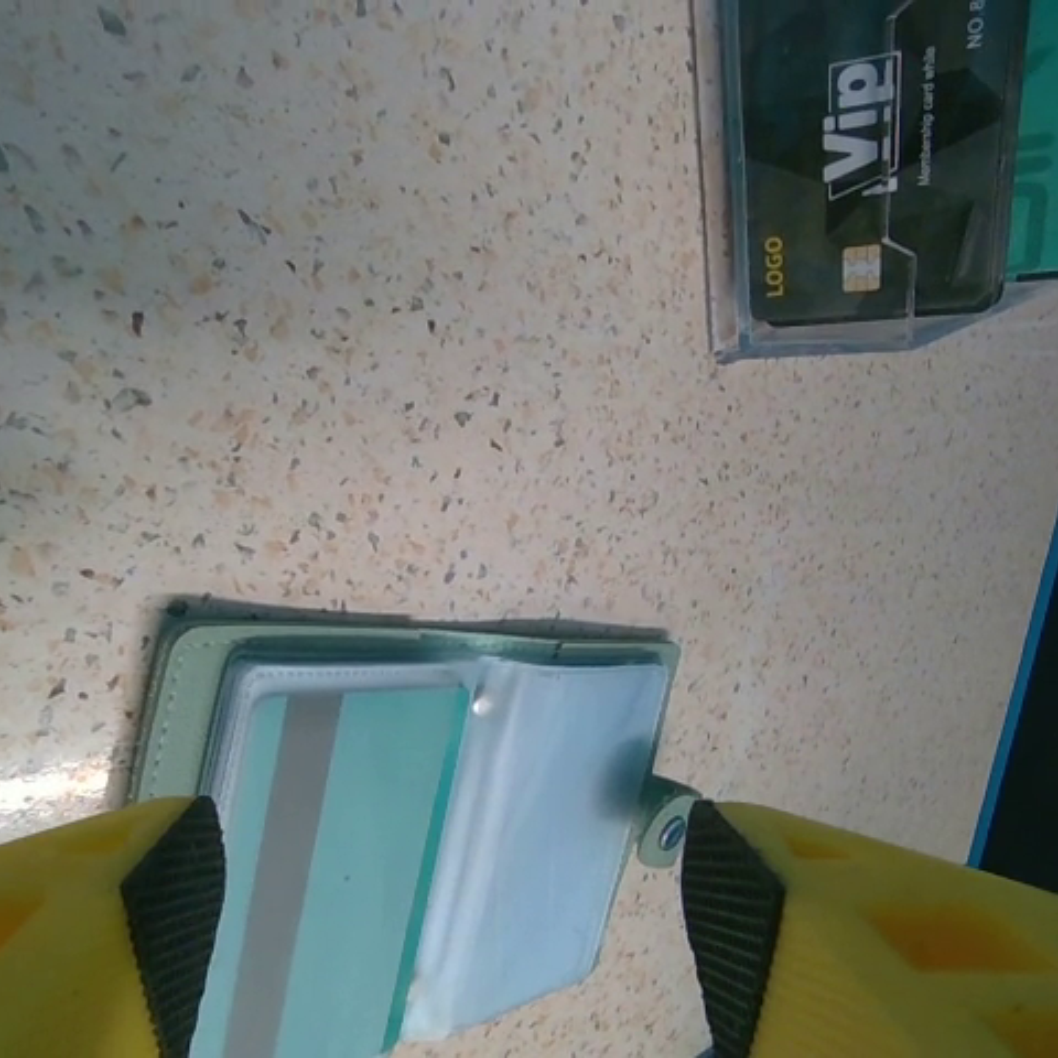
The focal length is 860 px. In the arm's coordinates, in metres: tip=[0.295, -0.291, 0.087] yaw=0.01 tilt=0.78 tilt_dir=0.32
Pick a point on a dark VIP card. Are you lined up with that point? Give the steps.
Dark VIP card: pixel (878, 104)
Going straight down, the gripper lands at: (171, 655)
Error right in the picture: about 0.170 m
Error up in the picture: about 0.102 m
Picture right, in the arm's axes = (cos(yaw), sin(yaw)) = (cos(0.01), sin(0.01)) = (1.000, 0.010)
Picture up, in the arm's axes = (-sin(yaw), cos(yaw)) = (-0.010, 1.000)
Move = error right * picture right + error up * picture up = 0.170 * (1.000, 0.010) + 0.102 * (-0.010, 1.000) = (0.169, 0.104) m
Goal = tip + move = (0.295, -0.291) + (0.169, 0.104) = (0.464, -0.187) m
Distance to move = sqrt(0.169^2 + 0.104^2) = 0.198 m
Lined up (within 0.02 m)? 0.198 >= 0.02, so no
